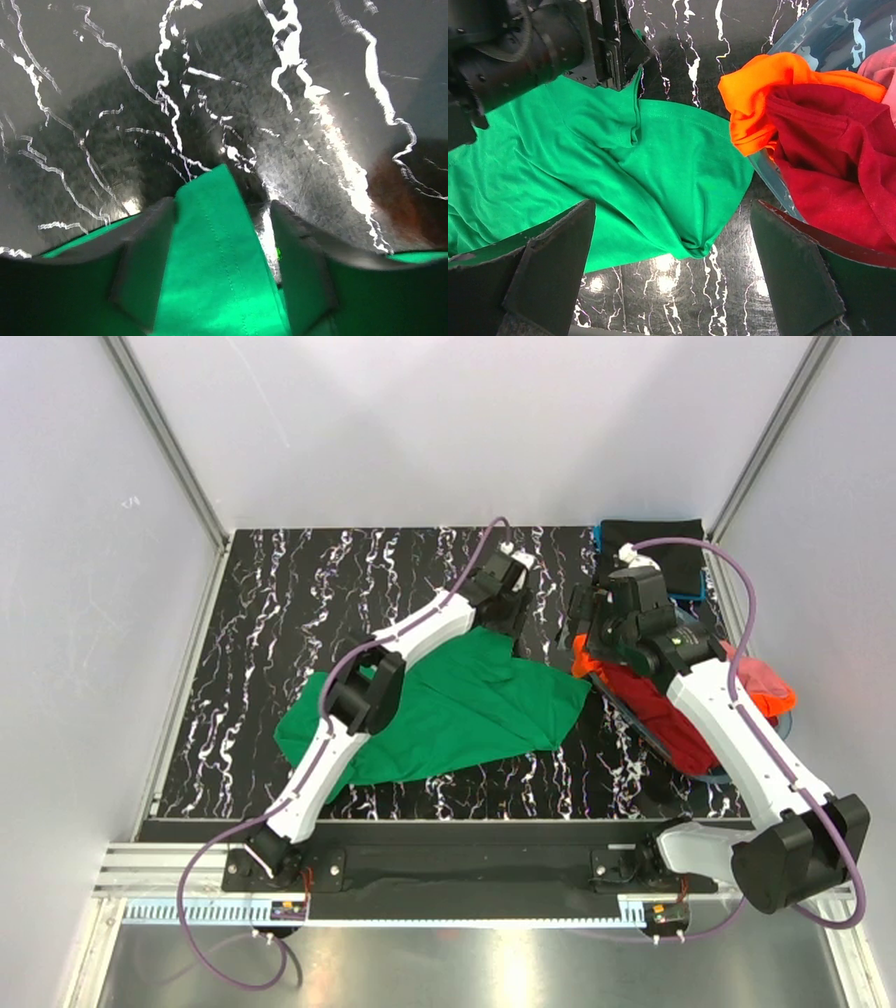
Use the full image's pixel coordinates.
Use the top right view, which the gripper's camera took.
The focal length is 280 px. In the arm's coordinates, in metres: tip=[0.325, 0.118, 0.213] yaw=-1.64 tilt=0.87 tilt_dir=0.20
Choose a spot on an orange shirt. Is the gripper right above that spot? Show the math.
Orange shirt: pixel (763, 91)
Going straight down, the gripper lands at: (720, 180)
Error right in the picture ~ 0.048 m
Error up in the picture ~ 0.083 m
Picture right, in the arm's axes = (cos(yaw), sin(yaw)) = (cos(-1.64), sin(-1.64)) = (-0.069, -0.998)
Picture up, in the arm's axes = (-sin(yaw), cos(yaw)) = (0.998, -0.069)
Move = error right * picture right + error up * picture up = 0.048 * (-0.069, -0.998) + 0.083 * (0.998, -0.069) = (0.080, -0.054) m
Target = tip + move = (0.325, 0.118) + (0.080, -0.054) = (0.405, 0.064) m
Length of the move = sqrt(0.080**2 + (-0.054)**2) = 0.097 m
Lined up (within 0.02 m)? 0.097 >= 0.02, so no
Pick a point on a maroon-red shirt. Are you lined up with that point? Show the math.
Maroon-red shirt: pixel (833, 154)
Going straight down, the gripper lands at: (720, 180)
Error right in the picture ~ 0.100 m
Error up in the picture ~ 0.028 m
Picture right, in the arm's axes = (cos(yaw), sin(yaw)) = (cos(-1.64), sin(-1.64)) = (-0.069, -0.998)
Picture up, in the arm's axes = (-sin(yaw), cos(yaw)) = (0.998, -0.069)
Move = error right * picture right + error up * picture up = 0.100 * (-0.069, -0.998) + 0.028 * (0.998, -0.069) = (0.021, -0.102) m
Target = tip + move = (0.325, 0.118) + (0.021, -0.102) = (0.346, 0.016) m
Length of the move = sqrt(0.021**2 + (-0.102)**2) = 0.104 m
Lined up (within 0.02 m)? 0.104 >= 0.02, so no
